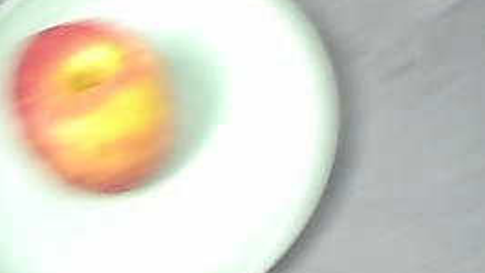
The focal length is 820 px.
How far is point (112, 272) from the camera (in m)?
0.385
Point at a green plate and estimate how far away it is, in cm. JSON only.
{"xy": [50, 264], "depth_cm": 38.9}
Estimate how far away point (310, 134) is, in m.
0.384
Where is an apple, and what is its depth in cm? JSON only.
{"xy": [90, 96], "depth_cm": 34.6}
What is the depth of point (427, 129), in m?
0.396
